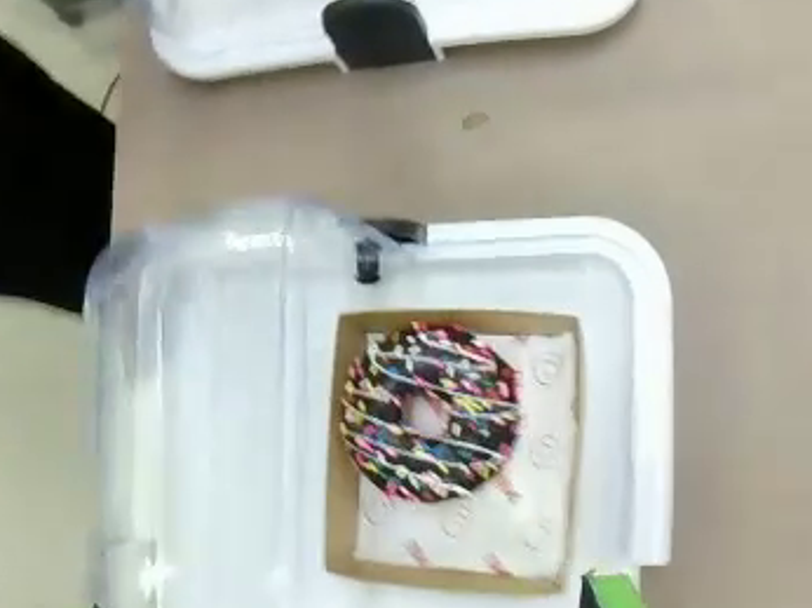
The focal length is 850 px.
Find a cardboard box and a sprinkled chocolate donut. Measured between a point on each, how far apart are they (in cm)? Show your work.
Cardboard box: at (355, 327), depth ≈ 44.9 cm
Sprinkled chocolate donut: at (444, 365), depth ≈ 42.5 cm
Difference across the image ≈ 4.8 cm
Depth difference = 44.9 − 42.5 = 2.4 cm
Total distance = √(difference across the image² + depth difference²) = √(4.8² + 2.4²) = 5.4 cm
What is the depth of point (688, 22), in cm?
43.1
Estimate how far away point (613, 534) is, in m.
0.420
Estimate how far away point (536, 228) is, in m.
0.428
